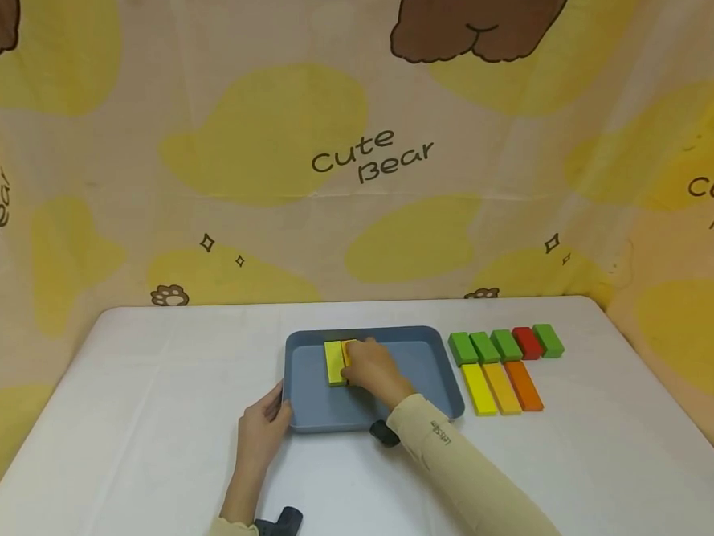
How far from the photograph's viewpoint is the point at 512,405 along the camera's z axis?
0.620 meters

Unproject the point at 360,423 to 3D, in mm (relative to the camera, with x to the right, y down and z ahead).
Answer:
(5, 264, 584)

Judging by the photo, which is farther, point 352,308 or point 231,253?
point 352,308

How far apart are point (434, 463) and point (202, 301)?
0.536 meters

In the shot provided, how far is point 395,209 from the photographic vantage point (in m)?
0.646

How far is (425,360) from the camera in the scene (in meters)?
0.684

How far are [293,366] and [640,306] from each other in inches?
24.40

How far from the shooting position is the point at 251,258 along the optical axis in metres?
0.688

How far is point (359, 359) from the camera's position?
1.842 ft

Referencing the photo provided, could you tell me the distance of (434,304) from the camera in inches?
31.23

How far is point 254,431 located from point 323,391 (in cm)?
14.3

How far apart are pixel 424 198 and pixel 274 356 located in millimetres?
399

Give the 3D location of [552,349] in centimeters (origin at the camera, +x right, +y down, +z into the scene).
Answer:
(33.8, 15.8, 68.9)

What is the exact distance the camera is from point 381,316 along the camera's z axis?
29.53 inches

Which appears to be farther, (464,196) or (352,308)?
(352,308)

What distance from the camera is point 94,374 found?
625mm

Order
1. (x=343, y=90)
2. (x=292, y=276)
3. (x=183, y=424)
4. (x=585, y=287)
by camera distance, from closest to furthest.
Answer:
1. (x=343, y=90)
2. (x=183, y=424)
3. (x=292, y=276)
4. (x=585, y=287)

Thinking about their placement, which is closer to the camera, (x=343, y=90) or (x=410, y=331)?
(x=343, y=90)

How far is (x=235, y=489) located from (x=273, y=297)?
38.6 cm

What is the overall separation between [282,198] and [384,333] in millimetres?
335

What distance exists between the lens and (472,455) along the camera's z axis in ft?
1.454

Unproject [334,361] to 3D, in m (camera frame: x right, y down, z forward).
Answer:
(-0.040, 0.178, 0.654)

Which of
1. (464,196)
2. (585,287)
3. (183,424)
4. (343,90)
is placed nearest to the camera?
(343,90)
